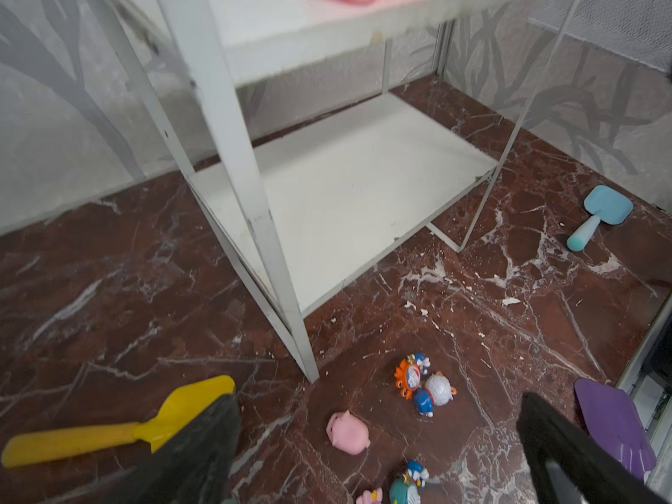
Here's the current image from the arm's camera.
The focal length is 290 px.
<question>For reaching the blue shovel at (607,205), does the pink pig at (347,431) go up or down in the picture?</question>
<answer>up</answer>
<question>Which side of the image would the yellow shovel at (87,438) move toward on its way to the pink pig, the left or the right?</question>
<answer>right</answer>
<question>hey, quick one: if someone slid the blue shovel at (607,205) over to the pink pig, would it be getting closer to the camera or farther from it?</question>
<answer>closer</answer>
